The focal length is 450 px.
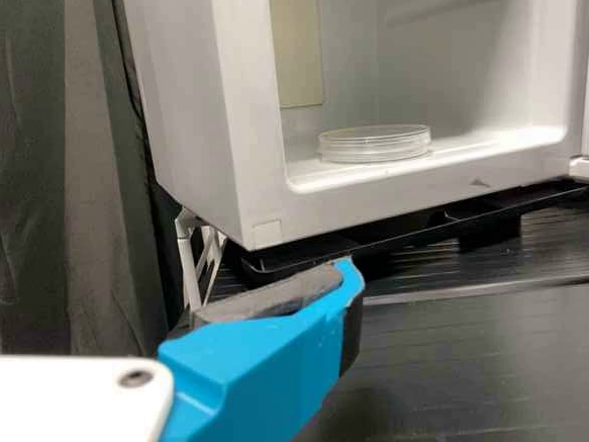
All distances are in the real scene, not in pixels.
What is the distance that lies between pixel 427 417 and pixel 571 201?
306 millimetres

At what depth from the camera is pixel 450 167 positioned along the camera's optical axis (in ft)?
1.168

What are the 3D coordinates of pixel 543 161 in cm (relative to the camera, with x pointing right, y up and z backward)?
(21.7, 5.2, -40.3)

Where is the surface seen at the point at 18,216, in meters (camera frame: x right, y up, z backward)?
(-0.422, 0.006, -0.692)

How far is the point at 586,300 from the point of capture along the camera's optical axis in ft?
0.896

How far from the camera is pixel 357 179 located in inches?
12.52

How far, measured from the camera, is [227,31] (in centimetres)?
25.1

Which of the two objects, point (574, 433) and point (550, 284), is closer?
point (574, 433)

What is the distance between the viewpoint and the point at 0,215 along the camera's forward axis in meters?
0.693

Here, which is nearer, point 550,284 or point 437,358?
point 437,358

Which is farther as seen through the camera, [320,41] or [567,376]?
[320,41]

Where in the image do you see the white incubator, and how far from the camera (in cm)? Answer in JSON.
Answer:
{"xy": [210, 125], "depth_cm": 29.4}

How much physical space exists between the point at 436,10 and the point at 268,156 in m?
0.360

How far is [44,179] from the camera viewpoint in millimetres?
678

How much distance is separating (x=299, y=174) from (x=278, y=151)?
61 millimetres

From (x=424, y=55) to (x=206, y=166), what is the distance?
1.181 ft

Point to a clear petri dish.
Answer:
[376, 142]

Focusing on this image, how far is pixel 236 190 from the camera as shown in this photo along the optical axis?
0.919 ft

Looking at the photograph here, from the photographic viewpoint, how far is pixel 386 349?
0.798 feet
